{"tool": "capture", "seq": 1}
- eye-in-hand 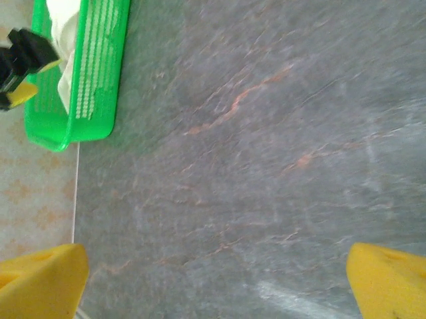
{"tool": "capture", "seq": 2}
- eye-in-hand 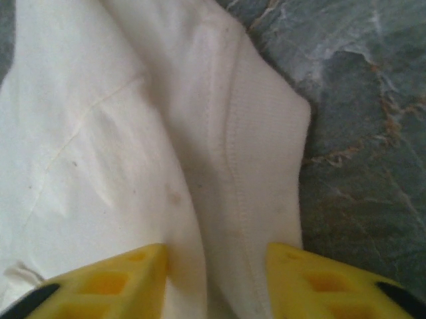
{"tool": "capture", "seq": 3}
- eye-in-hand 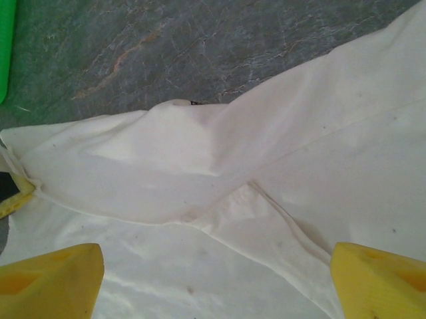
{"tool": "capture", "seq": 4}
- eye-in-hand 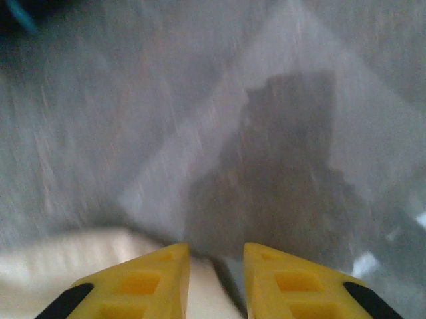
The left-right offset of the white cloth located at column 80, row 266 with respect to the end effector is 2.5 in left.
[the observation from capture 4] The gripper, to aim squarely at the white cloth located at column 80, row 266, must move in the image down.
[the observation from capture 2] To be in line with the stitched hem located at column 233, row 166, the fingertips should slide 0.2 in right.
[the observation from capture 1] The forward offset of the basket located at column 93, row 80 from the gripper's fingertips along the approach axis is 15.5 in.
